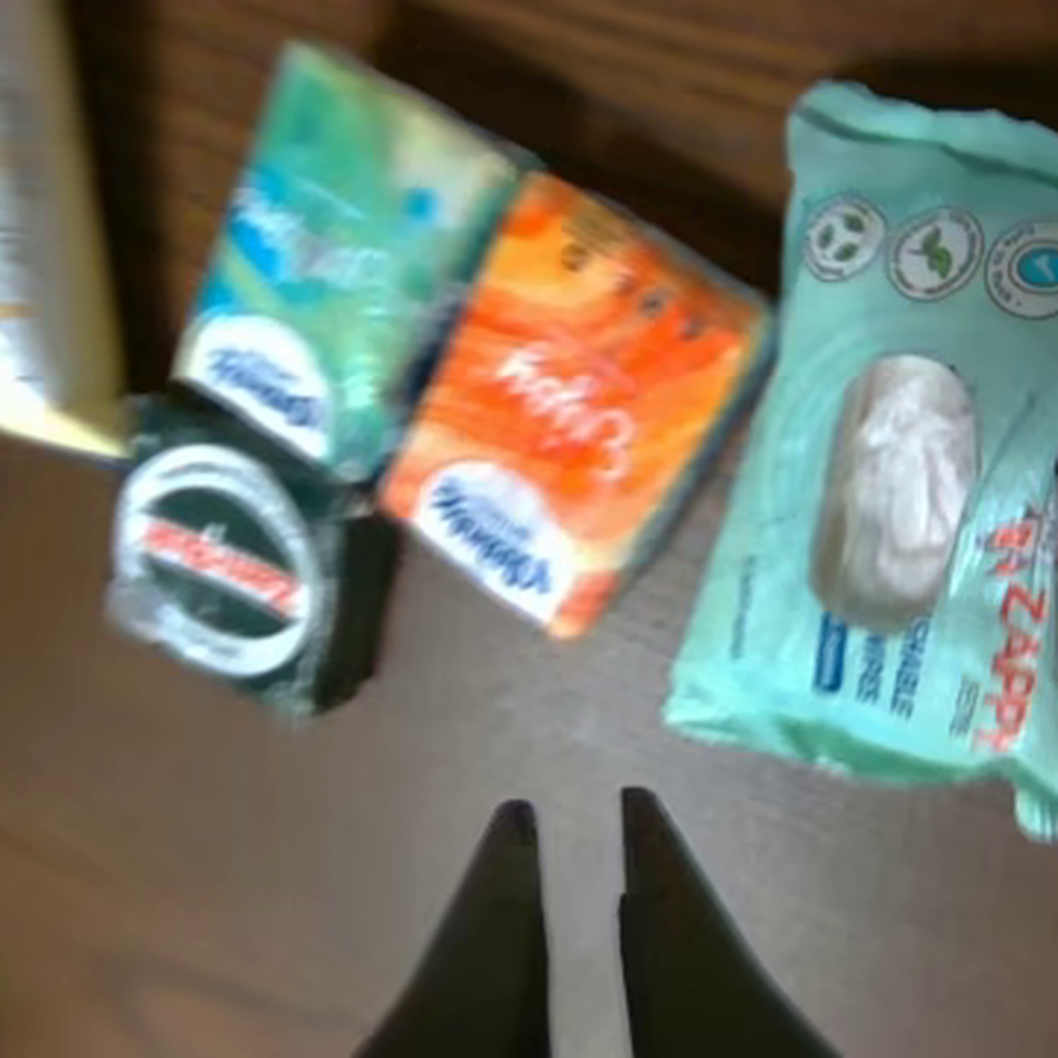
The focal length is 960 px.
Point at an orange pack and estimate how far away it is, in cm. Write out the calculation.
Pixel: (603, 357)
Opposite edges: (467, 568), (666, 239)
Size in the image = sqrt((666 - 467)**2 + (568 - 239)**2) = 385 px
True size ~ 7.2 cm
Distance = focal length * true size / size in the image = 960 * 7.2 / 385 = 18.0 cm
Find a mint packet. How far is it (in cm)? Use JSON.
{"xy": [1003, 260], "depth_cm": 13.4}
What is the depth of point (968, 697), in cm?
14.7
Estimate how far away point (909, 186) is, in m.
0.14
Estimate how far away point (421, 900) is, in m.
0.25
